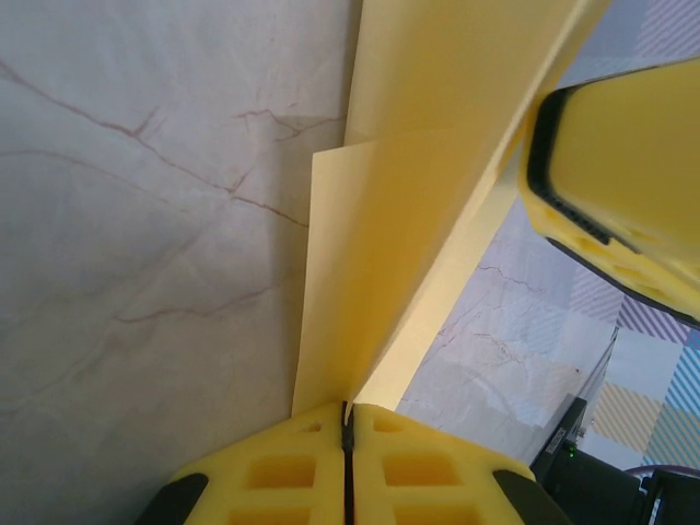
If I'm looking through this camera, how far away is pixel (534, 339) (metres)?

0.222 metres

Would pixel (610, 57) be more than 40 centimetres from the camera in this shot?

No

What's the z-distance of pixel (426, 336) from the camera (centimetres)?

11.4 centimetres

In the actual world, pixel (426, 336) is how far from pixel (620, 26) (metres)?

0.179 metres

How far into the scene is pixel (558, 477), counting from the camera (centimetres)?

35.0 centimetres

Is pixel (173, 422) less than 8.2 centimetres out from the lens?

Yes

